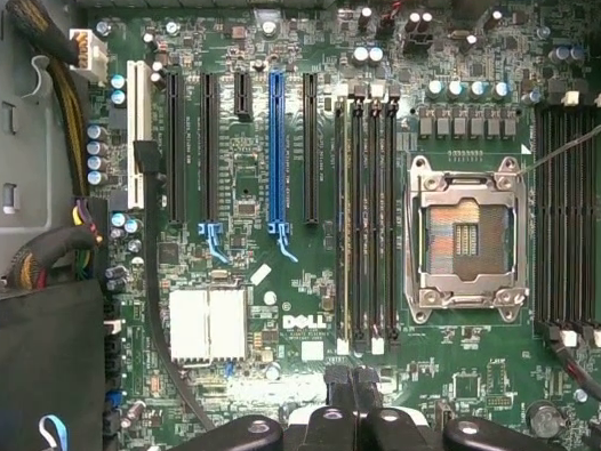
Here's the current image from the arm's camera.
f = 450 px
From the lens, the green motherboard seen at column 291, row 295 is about 27.6 cm away.
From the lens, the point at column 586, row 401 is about 27.3 cm away.
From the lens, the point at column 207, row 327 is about 26.9 cm away.
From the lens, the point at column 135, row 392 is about 27.9 cm away.
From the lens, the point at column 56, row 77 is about 25.0 cm away.
